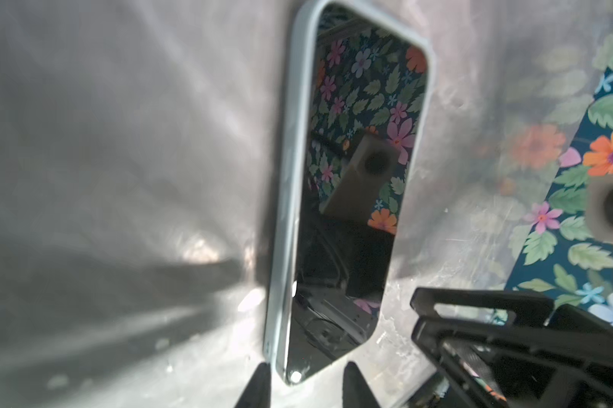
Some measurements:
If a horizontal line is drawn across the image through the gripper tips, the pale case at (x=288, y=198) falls above it.
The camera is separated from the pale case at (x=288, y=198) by 0.101 meters.
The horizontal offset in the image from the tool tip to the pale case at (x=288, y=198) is 0.007 meters to the left.
